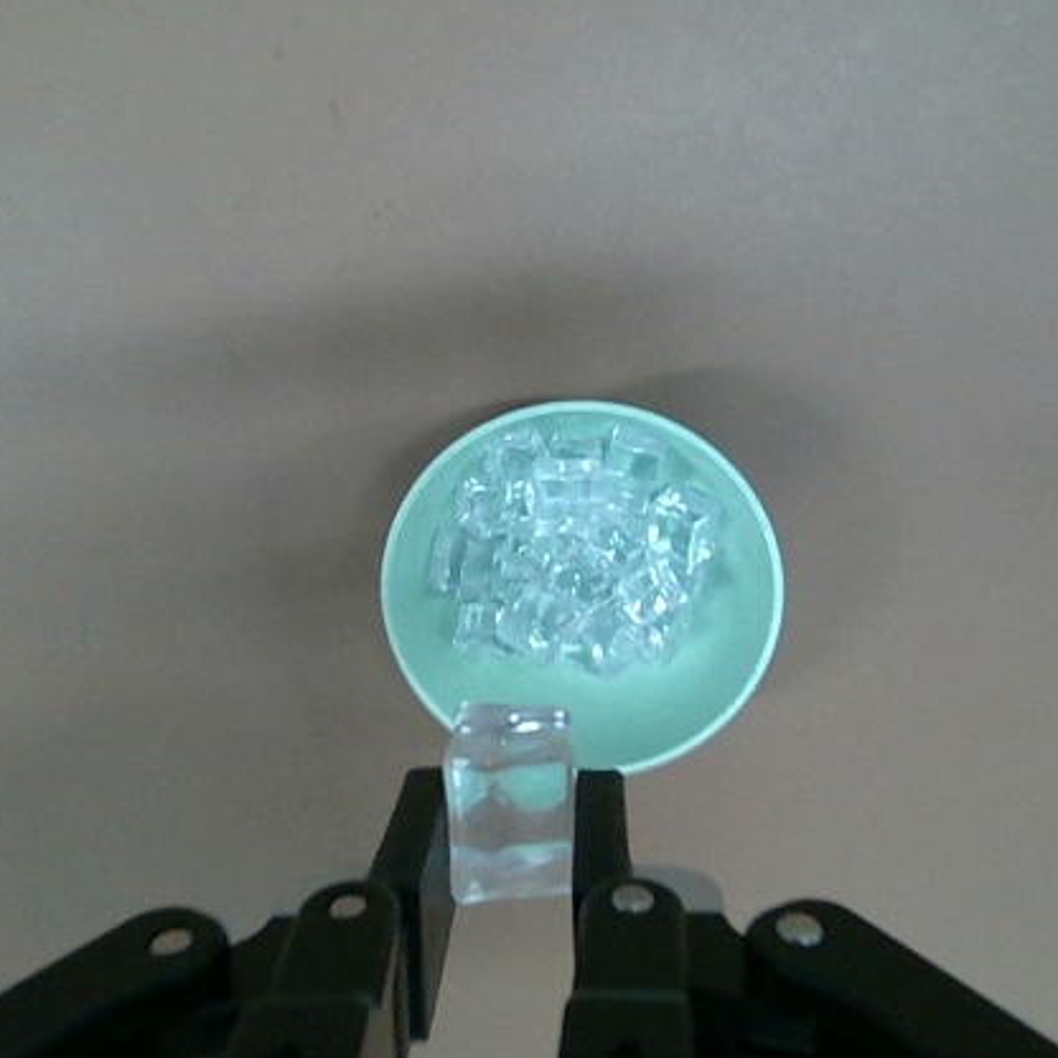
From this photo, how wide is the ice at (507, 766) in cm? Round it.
2 centimetres
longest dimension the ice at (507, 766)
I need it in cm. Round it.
3 centimetres
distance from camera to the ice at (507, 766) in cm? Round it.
15 centimetres
